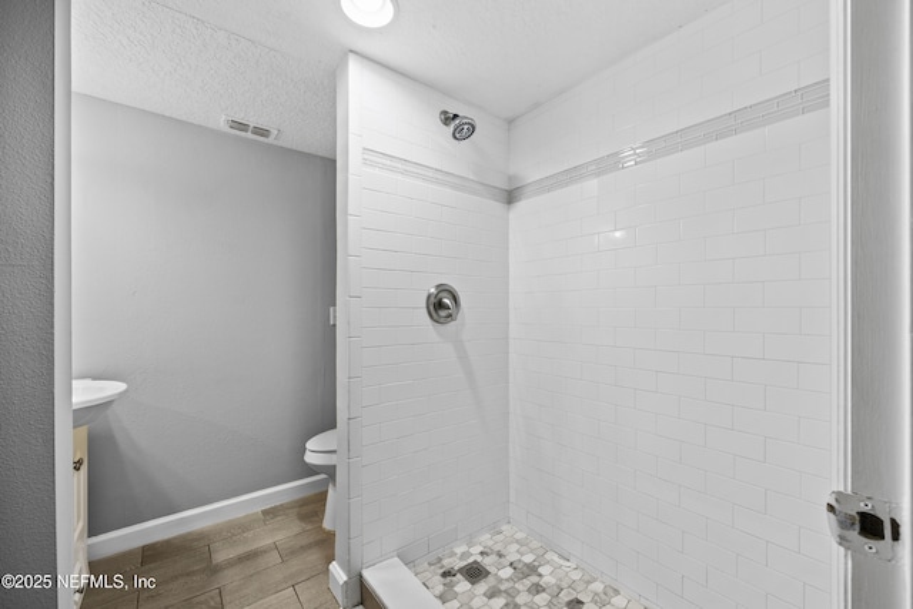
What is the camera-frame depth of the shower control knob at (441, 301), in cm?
186.3
